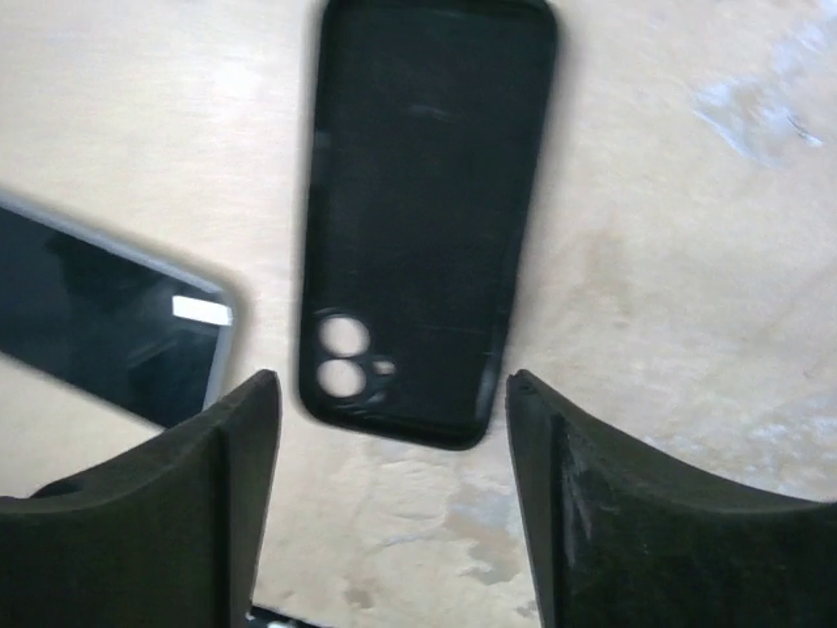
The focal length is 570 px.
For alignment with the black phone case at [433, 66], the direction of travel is right.
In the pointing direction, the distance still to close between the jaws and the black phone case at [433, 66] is 9cm.
